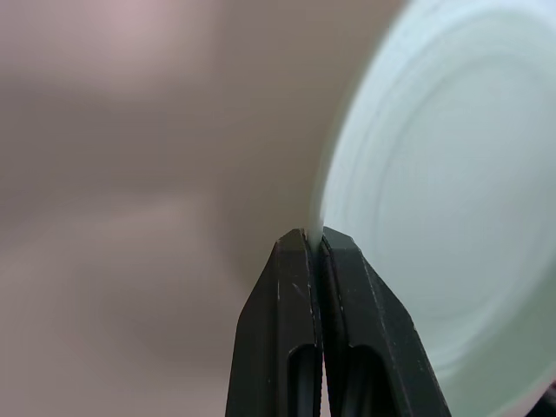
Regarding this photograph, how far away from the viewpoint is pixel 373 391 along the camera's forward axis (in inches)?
2.42

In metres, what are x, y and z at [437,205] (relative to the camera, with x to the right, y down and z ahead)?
(0.061, -0.002, 0.133)

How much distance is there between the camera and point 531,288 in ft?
0.598

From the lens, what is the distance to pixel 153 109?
4.16 inches

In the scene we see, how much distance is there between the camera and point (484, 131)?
13.4 cm

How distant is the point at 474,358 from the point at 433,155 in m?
0.111

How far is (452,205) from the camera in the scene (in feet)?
0.447

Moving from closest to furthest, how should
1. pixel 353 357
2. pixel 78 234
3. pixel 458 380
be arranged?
pixel 353 357 → pixel 78 234 → pixel 458 380

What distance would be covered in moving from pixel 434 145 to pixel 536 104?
57 mm

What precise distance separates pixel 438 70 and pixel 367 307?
0.310 feet

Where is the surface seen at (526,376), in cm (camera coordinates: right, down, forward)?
(12.5, 8.4, 17.3)

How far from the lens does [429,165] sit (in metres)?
0.126

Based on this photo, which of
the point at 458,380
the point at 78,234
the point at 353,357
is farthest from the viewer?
the point at 458,380

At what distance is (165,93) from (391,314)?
3.54 inches

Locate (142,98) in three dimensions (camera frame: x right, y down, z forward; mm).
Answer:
(-41, -34, 103)

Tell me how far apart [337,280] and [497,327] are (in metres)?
0.154

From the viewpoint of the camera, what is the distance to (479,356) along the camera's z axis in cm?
17.1

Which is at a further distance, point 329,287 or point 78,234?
point 78,234

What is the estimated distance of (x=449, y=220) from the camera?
13.8 cm

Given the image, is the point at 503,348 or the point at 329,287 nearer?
the point at 329,287

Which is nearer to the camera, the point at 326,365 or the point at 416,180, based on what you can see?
the point at 326,365

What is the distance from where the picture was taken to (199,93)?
11.3cm
